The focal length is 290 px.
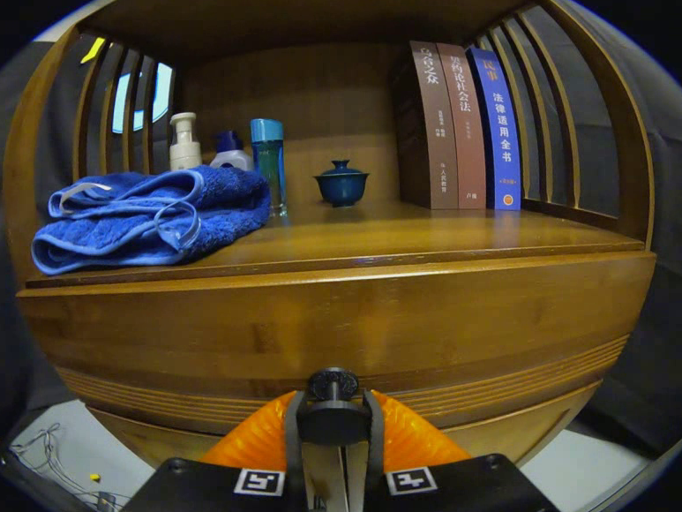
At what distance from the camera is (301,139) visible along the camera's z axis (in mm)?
439

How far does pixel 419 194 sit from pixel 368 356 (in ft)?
0.922

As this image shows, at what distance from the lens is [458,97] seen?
0.269m

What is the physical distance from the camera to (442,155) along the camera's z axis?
29.7 centimetres

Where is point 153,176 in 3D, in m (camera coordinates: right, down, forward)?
(-0.193, -0.100, 0.243)

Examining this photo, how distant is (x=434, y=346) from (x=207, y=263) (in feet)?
0.414

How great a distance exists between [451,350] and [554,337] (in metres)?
0.072

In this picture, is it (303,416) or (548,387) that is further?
(548,387)

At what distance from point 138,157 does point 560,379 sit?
0.549 metres

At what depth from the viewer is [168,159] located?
401 millimetres

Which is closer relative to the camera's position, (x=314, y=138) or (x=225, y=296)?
(x=225, y=296)

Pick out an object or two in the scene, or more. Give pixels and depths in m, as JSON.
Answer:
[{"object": "blue-capped bottle", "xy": [269, 161], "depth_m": 0.329}, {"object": "folded blue towel", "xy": [149, 219], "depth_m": 0.150}, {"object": "white pump bottle", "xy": [184, 144], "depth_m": 0.316}, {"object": "small lidded blue cup", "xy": [341, 184], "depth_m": 0.350}, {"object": "countertop", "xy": [436, 237], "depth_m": 0.168}]

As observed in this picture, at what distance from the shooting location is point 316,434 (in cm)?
10.3

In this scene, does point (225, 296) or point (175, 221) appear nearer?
point (225, 296)

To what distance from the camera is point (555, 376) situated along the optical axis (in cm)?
13.9

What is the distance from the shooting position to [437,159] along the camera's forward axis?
0.299m

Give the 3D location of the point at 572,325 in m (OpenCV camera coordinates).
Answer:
(0.141, 0.044, 0.129)

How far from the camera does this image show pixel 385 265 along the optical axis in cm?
13.1
